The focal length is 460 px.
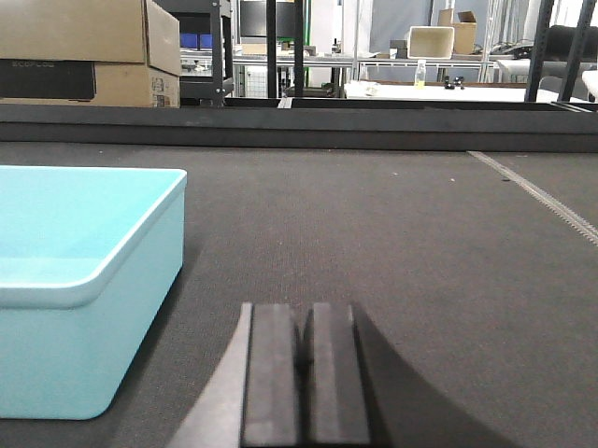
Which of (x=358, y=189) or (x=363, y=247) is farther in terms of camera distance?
(x=358, y=189)

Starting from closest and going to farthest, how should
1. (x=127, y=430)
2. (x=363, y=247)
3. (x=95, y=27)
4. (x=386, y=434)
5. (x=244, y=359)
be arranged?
(x=386, y=434) < (x=244, y=359) < (x=127, y=430) < (x=363, y=247) < (x=95, y=27)

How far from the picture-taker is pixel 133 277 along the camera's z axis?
1.071 ft

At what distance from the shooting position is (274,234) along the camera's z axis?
557 mm

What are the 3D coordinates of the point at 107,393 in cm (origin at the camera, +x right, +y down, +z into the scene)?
(-12.0, 11.7, 29.6)

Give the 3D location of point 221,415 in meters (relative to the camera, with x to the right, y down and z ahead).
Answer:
(-0.012, 0.034, 0.078)

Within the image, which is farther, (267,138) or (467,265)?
(267,138)

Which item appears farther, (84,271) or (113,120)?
(113,120)

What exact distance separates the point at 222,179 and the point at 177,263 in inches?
12.74

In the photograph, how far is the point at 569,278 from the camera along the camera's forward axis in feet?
1.527

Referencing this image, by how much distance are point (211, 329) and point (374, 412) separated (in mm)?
321

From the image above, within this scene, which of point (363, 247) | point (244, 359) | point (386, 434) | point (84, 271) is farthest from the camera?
point (363, 247)

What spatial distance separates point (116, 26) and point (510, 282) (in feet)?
2.806

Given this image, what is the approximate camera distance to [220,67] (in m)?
1.652

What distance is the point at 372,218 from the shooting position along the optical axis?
612mm

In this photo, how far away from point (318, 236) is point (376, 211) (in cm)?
12.1

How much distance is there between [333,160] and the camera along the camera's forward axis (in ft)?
2.900

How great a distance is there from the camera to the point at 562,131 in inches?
37.12

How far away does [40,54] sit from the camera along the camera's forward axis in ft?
3.073

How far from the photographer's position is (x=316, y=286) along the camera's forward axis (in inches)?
17.59

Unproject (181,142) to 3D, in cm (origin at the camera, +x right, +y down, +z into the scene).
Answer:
(-24.2, -14.4, 97.3)

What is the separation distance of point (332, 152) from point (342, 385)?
2.871ft

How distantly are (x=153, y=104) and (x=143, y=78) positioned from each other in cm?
5.7
